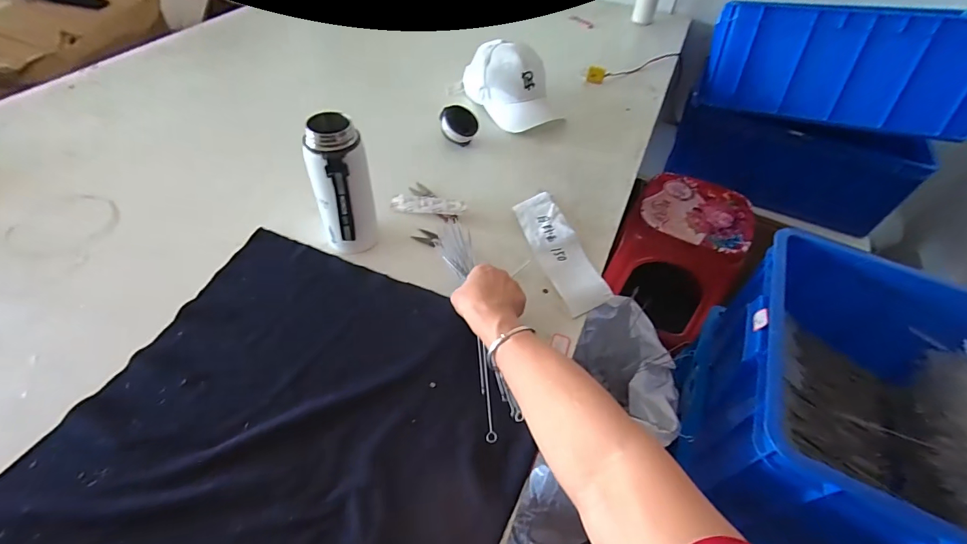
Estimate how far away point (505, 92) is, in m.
0.923
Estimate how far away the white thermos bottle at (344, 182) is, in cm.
59.4
